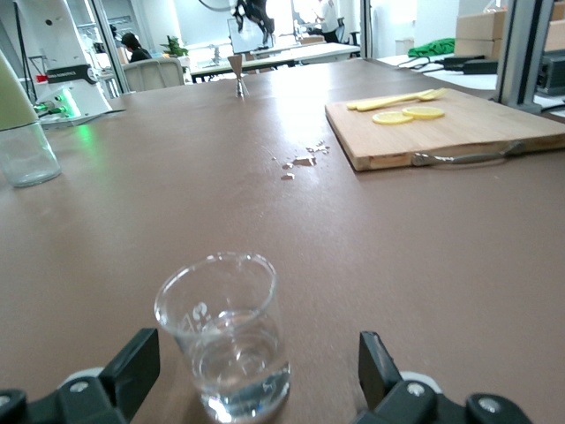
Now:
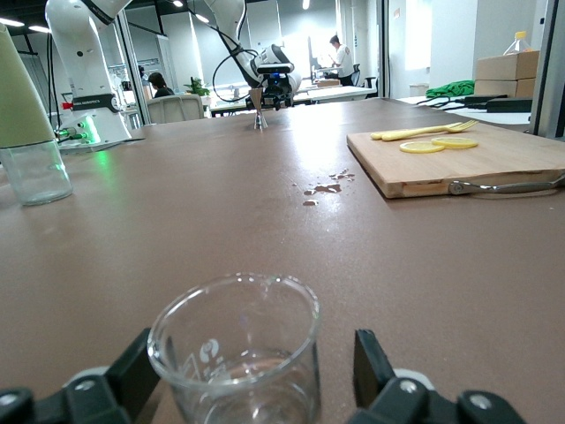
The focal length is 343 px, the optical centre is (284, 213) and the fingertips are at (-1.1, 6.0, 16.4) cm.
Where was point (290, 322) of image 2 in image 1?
[258, 287]
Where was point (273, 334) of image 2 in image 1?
[246, 296]
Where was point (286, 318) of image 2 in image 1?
[255, 284]
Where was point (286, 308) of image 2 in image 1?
[255, 277]
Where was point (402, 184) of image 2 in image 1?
[369, 157]
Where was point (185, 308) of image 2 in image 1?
[178, 283]
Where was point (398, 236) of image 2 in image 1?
[362, 207]
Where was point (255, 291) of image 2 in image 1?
[231, 266]
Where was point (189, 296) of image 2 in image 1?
[179, 274]
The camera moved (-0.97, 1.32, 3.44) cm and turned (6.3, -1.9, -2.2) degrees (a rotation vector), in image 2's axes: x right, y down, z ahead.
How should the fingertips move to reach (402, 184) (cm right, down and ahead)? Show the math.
In image 1: (369, 157)
Lens distortion: small
Without the rotation = (369, 157) rotated by (-6.3, 1.9, 2.2) degrees = (382, 198)
Shift in x = 382 - 402 = -20 px
Pixels from centre = 382 - 284 = 98 px
Depth = (focal length · move right - pixels from centre · move ahead) / shift = (343 · (-0.97) - 98 · 3.44) / (-20) = (-332.71 - 337.12) / (-20) = -669.83 / (-20) = 33.5 cm
Right of the camera = (x - centre x) · depth / focal length = (402 - 284) · 33.5 / 343 = 11.5 cm
Down from the camera = (y - centre y) · depth / focal length = (184 - 213) · 33.5 / 343 = -2.8 cm
Offset = (right, down, depth) - fingertips = (11.5, -2.8, 33.5) - (-1.1, 6.0, 16.4) = (12.6, -8.8, 17.1) cm
Is that point where the fingertips would close? no
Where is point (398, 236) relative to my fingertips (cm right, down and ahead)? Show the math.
In image 1: (362, 207)
Lens distortion: small
Without the rotation = (362, 207) rotated by (-6.3, 1.9, 2.2) degrees = (374, 248)
Shift in x = 374 - 398 = -24 px
Pixels from centre = 374 - 284 = 90 px
Depth = (focal length · move right - pixels from centre · move ahead) / shift = (343 · (-0.97) - 90 · 3.44) / (-24) = (-332.71 - 309.6) / (-24) = -642.31 / (-24) = 26.8 cm
Right of the camera = (x - centre x) · depth / focal length = (398 - 284) · 26.8 / 343 = 8.9 cm
Down from the camera = (y - centre y) · depth / focal length = (236 - 213) · 26.8 / 343 = 1.8 cm
Offset = (right, down, depth) - fingertips = (8.9, 1.8, 26.8) - (-1.1, 6.0, 16.4) = (10.0, -4.2, 10.4) cm
Is that point where the fingertips would close? no
